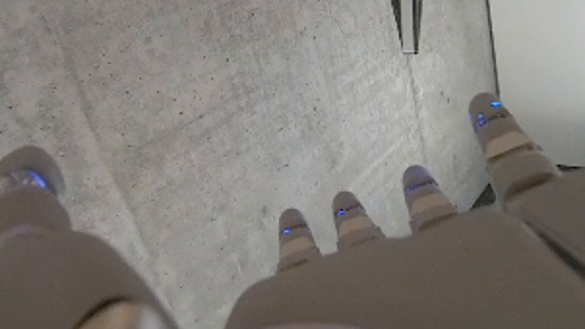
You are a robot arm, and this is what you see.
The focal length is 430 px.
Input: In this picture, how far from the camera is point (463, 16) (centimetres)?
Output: Estimated at 200.3 centimetres.
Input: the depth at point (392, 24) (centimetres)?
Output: 159.7 centimetres or so.
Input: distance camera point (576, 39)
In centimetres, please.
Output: 198.0 centimetres from the camera.
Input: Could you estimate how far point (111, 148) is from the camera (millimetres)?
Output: It's 873 millimetres away.
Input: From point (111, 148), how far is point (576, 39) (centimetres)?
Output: 205.7 centimetres
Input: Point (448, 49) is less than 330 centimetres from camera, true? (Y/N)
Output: Y.
